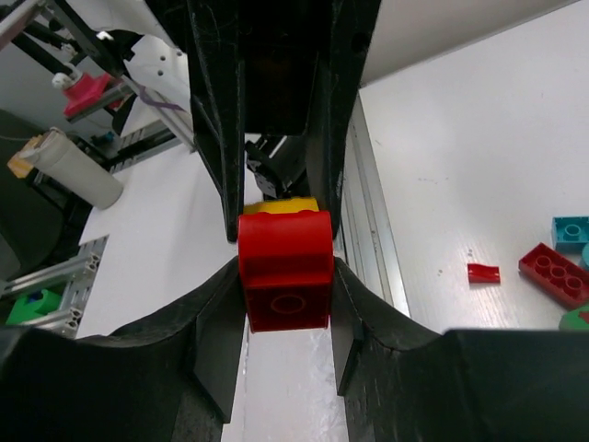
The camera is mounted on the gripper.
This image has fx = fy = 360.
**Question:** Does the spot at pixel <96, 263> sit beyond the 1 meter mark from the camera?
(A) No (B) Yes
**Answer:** (A)

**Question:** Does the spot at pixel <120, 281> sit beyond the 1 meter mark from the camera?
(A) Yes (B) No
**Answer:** (B)

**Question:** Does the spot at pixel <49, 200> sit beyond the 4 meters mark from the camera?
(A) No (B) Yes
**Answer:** (A)

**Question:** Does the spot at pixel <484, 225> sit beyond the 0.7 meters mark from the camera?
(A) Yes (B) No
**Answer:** (B)

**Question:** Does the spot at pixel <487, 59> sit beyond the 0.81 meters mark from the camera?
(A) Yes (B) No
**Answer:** (B)

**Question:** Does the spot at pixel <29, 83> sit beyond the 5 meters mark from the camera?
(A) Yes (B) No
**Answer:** (B)

